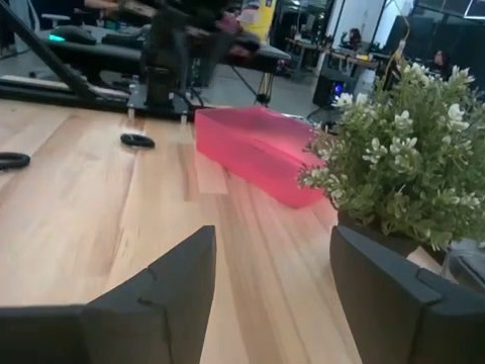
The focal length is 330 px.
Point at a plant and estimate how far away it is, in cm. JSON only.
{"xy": [422, 171], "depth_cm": 23.2}
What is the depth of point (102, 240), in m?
0.33
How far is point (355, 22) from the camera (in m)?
4.62
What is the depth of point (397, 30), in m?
4.32
